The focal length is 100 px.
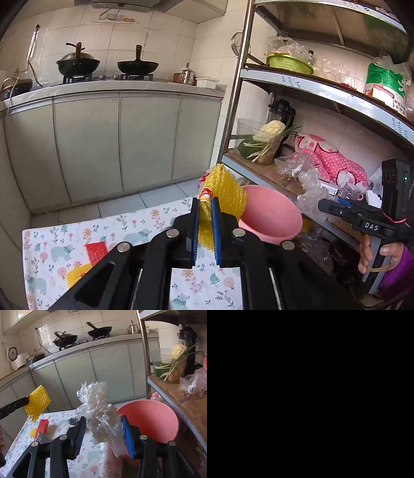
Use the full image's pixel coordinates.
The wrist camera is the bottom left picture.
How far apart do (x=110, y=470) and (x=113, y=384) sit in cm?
96.6

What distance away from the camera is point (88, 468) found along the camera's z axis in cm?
22.2

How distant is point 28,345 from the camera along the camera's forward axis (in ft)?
4.188

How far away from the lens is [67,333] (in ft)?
4.209

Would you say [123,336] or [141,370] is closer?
[123,336]

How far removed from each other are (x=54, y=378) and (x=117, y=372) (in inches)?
28.35

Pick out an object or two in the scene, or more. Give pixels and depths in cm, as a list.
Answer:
- small brown scrap (52,428): 39.4 cm
- metal shelf rack (145,350): 50.9 cm
- bench (93,469): 21.8 cm
- red packet (43,425): 36.5 cm

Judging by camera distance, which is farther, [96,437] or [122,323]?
[122,323]

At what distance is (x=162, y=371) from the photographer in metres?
0.438

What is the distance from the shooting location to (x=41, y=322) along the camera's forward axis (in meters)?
1.119

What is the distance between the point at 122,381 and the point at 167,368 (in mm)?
701

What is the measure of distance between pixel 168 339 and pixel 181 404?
764 millimetres

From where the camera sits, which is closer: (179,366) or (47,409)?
(179,366)

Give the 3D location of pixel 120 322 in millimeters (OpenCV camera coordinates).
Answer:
(256, -1100, 1232)

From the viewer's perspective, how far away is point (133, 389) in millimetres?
1159

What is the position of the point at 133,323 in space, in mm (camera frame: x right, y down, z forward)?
(473, -1099, 1235)

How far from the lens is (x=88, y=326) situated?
1256 mm

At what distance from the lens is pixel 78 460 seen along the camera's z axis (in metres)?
0.251
